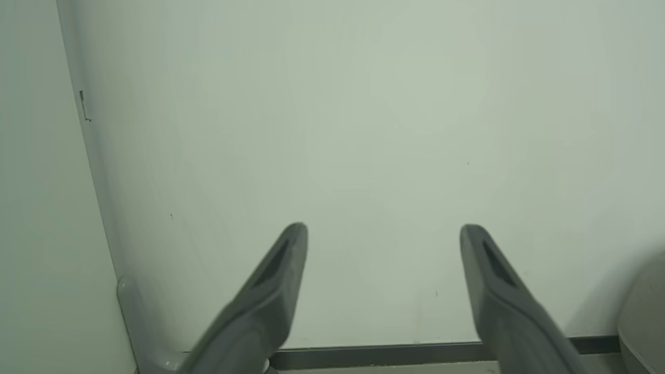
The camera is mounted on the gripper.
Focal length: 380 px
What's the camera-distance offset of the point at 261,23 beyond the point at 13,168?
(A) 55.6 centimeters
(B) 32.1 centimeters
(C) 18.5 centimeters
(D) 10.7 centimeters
D

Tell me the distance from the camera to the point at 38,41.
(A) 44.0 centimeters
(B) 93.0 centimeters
A

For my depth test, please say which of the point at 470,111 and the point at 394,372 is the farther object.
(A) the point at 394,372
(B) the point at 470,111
A

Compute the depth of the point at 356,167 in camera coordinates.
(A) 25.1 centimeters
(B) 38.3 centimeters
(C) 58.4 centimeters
C

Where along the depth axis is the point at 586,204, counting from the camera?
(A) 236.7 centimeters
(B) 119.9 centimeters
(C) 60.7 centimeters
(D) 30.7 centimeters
C

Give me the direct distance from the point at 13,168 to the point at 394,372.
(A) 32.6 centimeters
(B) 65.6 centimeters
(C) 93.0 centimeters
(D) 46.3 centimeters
B

